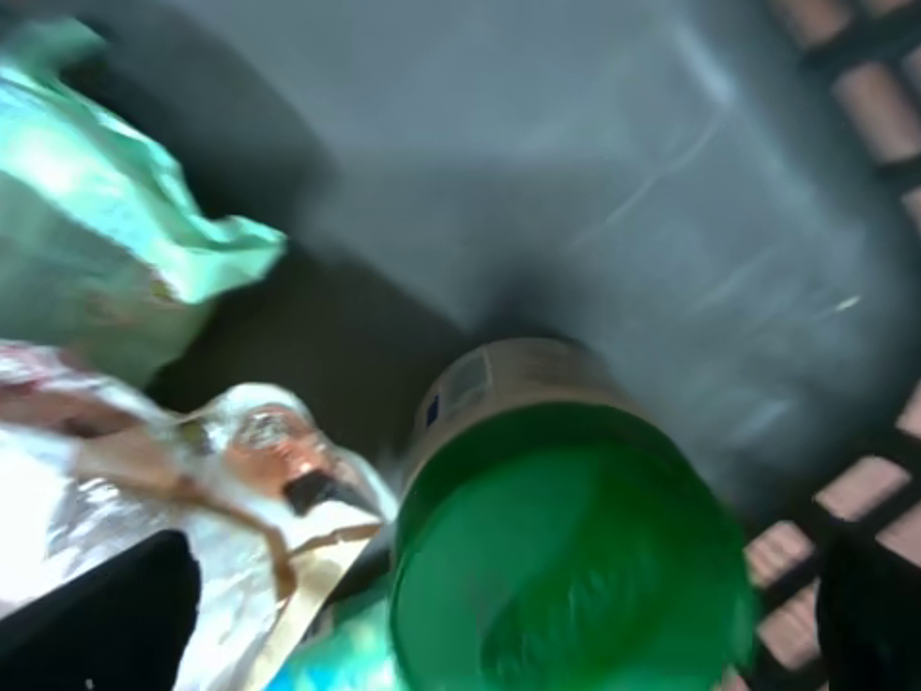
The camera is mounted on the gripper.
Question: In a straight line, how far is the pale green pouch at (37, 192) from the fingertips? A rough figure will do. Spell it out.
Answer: five inches

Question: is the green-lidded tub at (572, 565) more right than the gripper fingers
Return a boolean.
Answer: true

